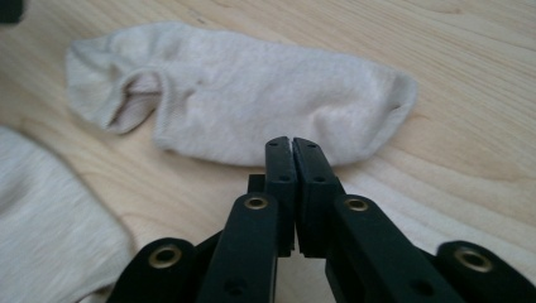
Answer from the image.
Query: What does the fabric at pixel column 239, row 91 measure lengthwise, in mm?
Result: 169
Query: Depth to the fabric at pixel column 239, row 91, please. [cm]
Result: 13
